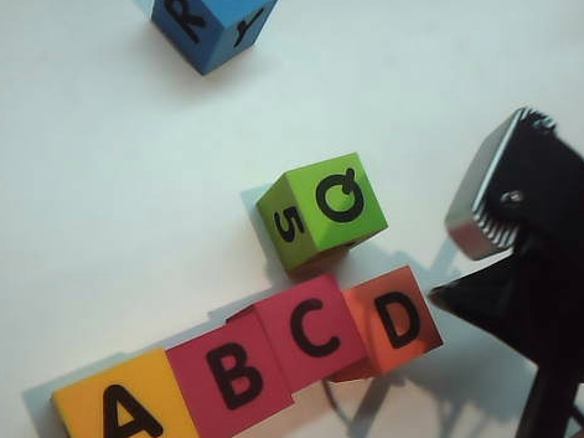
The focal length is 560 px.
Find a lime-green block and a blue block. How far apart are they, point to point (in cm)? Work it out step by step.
Lime-green block: at (322, 214), depth: about 31.8 cm
Blue block: at (215, 16), depth: about 32.2 cm
Difference across the image: about 12.8 cm
Depth difference = 32.2 - 31.8 = 0.4 cm
Straight-line distance = sqrt(difference across the image^2 + depth difference^2) = sqrt(12.8^2 + 0.4^2) = 12.8 cm
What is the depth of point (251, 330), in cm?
28.4
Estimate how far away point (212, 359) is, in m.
0.27
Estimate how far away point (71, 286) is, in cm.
30.3
